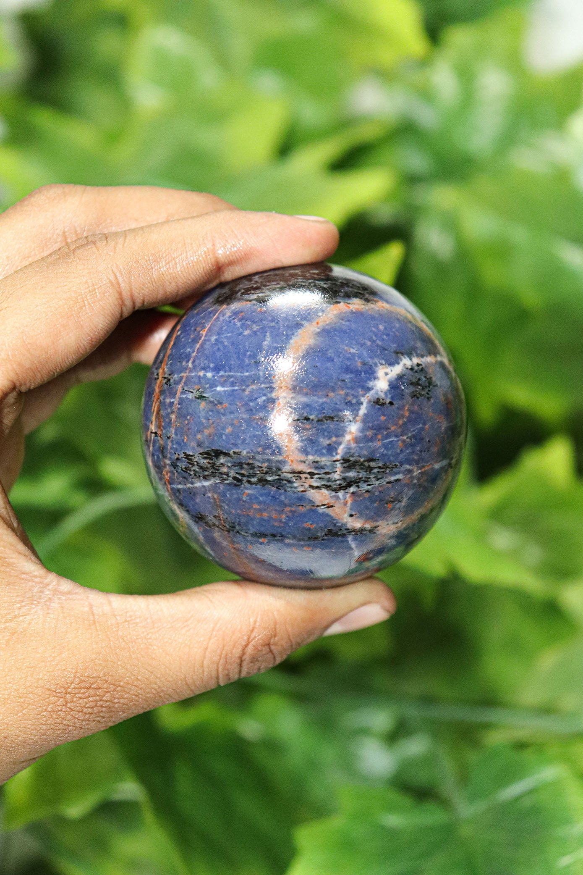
Input: Along the viewing direction, how far away is the polished stone sphere at [303, 426], in mm? Return JSON.
Output: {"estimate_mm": 229}
Input: distance camera point [37, 282]
[mm] Return JSON.
Output: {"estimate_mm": 243}
Input: Where along the depth axis is point [149, 644], counting from the camera, in mm? Return JSON.
Output: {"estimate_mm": 238}
Input: need distance point [149, 644] to the polished stone sphere at [303, 426]
[mm] Return JSON.
Output: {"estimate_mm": 55}
Input: What's the depth of point [327, 529] in this frame, in mm? Return JSON.
Output: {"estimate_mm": 235}
